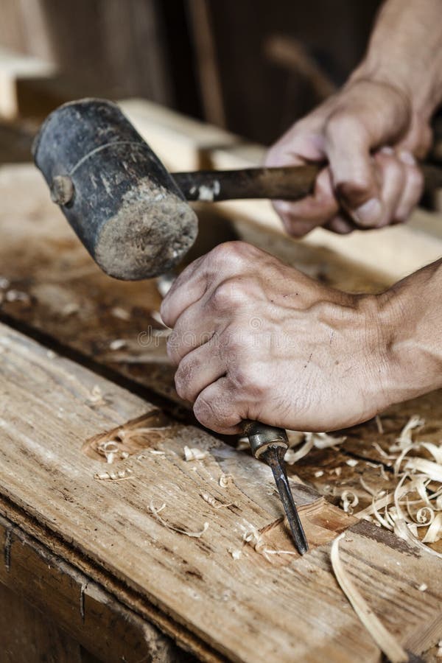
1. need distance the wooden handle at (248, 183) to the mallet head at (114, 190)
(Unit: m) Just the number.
0.130
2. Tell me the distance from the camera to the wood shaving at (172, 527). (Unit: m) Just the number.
0.550
